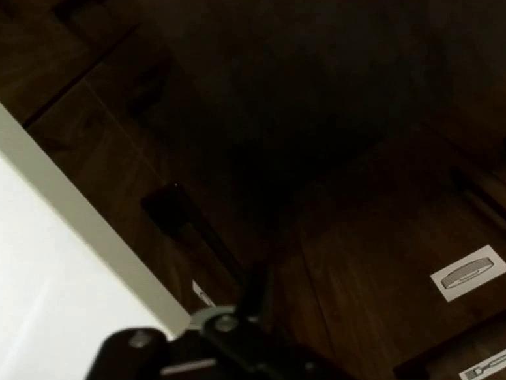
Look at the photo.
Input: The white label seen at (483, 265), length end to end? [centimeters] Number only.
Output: 9.5
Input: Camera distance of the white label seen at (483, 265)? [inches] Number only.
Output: 26.4
